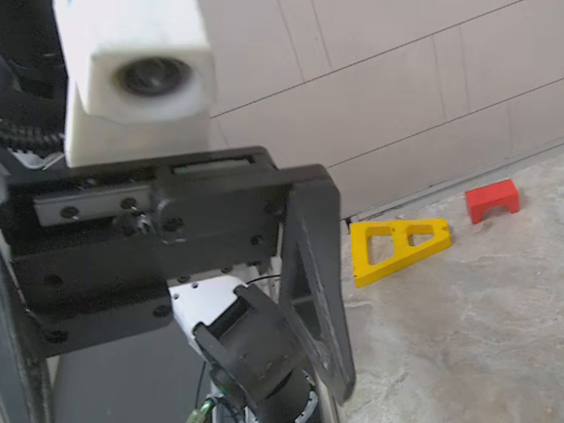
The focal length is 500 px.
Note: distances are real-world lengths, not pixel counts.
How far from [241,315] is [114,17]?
32.9 cm

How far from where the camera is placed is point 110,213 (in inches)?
8.41

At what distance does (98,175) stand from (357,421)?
1.230 feet

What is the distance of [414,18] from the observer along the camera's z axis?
2.040 ft

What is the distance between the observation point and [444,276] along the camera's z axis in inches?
22.24

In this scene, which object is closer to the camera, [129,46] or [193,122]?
[129,46]

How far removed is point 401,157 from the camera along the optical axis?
72.8cm

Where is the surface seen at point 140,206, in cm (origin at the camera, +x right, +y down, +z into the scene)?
(-5.4, 0.0, 21.5)

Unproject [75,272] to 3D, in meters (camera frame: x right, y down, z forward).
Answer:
(-0.079, 0.024, 0.215)

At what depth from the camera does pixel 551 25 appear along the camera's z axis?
63.0 cm

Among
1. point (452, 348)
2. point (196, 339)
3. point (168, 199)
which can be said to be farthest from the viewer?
point (452, 348)

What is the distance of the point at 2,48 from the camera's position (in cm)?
23.1

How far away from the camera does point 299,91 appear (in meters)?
0.667

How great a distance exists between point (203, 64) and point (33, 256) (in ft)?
0.345

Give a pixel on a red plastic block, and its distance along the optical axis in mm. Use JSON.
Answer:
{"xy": [493, 201], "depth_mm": 591}

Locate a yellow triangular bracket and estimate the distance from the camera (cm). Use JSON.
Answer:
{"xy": [400, 247], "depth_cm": 60.8}

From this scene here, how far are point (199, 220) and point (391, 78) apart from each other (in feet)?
1.687

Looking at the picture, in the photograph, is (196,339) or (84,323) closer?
(84,323)

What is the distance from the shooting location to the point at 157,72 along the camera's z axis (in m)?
0.153
